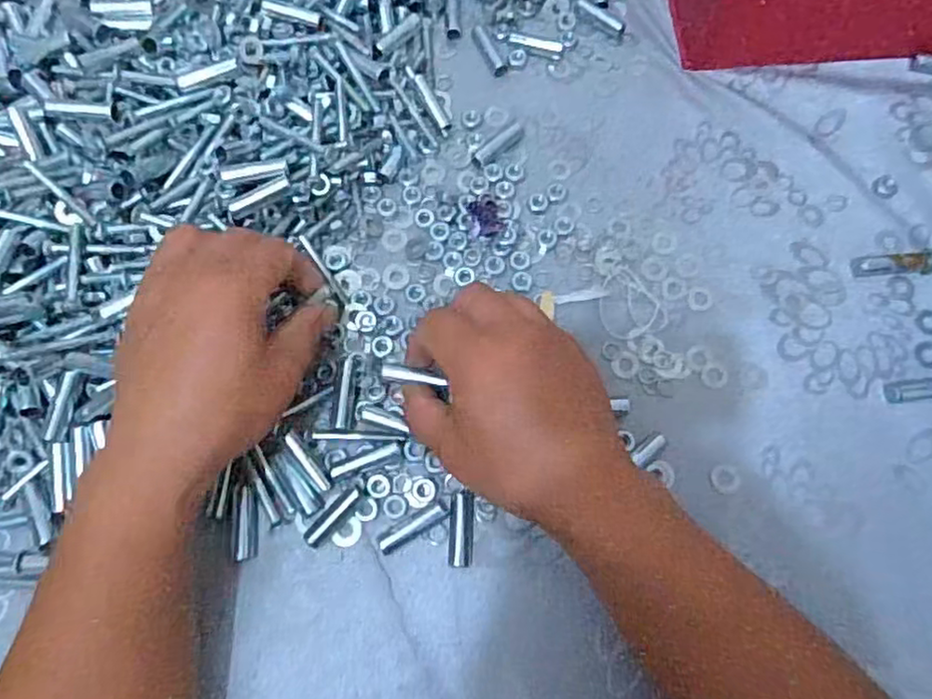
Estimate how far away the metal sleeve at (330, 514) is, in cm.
35.9
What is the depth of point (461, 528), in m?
0.354
